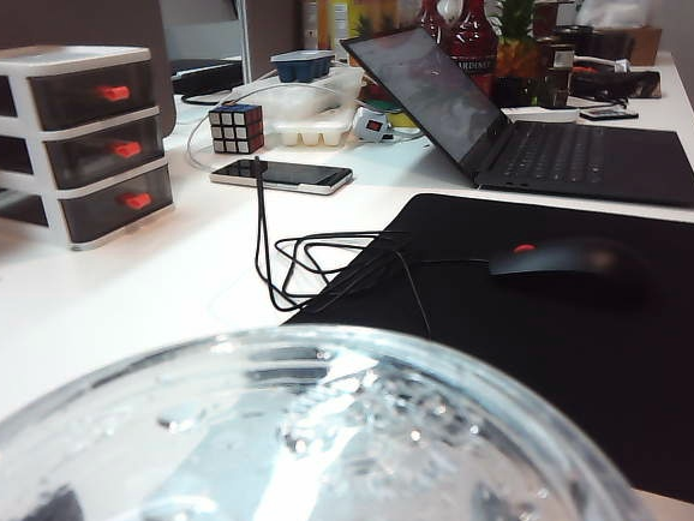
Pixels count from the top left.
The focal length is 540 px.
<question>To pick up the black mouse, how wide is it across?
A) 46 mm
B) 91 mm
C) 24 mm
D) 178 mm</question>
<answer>A</answer>
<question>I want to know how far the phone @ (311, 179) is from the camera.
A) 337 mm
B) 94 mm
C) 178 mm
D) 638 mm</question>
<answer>D</answer>
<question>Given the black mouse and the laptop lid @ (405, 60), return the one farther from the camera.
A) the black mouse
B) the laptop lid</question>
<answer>B</answer>
